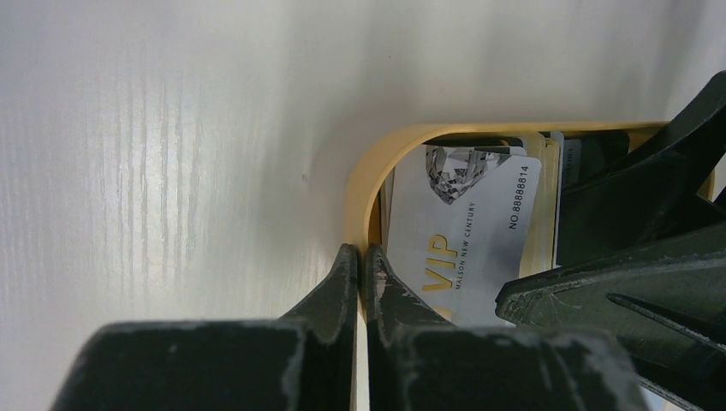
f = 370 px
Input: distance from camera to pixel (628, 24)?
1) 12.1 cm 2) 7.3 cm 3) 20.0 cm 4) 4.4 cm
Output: 3
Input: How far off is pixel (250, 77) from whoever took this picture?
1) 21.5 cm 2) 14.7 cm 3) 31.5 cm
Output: 2
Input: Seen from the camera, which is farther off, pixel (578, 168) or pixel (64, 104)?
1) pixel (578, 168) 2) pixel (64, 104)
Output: 1
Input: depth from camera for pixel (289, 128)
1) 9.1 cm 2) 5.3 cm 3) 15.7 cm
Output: 3
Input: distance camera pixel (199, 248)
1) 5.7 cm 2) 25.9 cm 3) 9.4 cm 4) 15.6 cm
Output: 4
